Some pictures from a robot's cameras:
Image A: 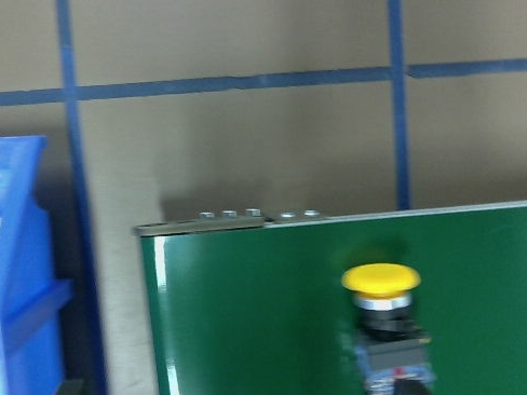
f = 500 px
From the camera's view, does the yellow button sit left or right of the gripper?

Right.

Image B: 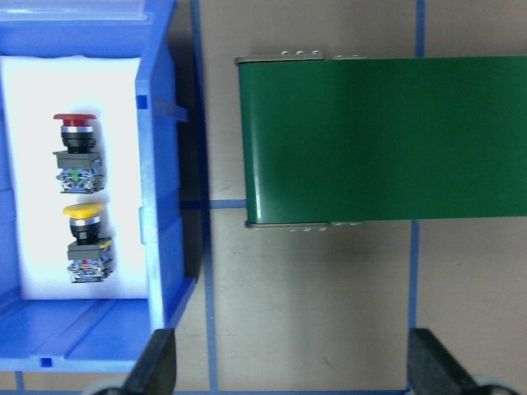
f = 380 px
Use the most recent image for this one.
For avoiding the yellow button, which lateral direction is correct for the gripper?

Right.

